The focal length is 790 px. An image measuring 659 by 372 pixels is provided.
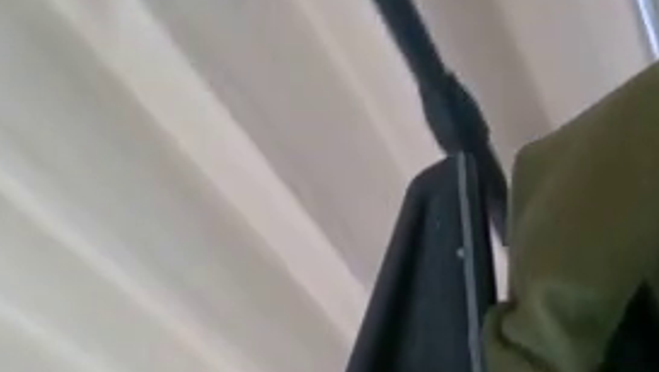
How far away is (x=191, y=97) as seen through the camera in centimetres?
73.4

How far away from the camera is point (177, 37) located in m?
0.675

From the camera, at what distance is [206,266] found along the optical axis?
927 mm

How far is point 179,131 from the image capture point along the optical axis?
0.787 metres

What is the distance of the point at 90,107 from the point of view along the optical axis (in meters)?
0.771

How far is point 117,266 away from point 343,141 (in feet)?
1.020

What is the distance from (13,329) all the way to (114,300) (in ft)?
0.463

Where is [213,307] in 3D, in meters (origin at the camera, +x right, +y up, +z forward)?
(-0.137, -0.147, 0.977)

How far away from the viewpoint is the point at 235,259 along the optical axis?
3.015 ft

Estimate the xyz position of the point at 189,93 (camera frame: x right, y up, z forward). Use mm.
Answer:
(-121, 82, 729)

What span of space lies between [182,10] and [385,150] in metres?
0.260

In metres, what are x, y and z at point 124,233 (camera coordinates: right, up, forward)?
(-0.216, -0.051, 0.883)

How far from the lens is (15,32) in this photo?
2.345ft

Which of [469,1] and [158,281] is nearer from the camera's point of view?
[469,1]

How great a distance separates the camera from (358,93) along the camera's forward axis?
770 mm

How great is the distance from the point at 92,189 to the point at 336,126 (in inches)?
10.13

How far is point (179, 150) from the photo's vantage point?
0.811m

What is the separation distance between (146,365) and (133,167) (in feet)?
1.158

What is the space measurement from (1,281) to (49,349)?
0.137m
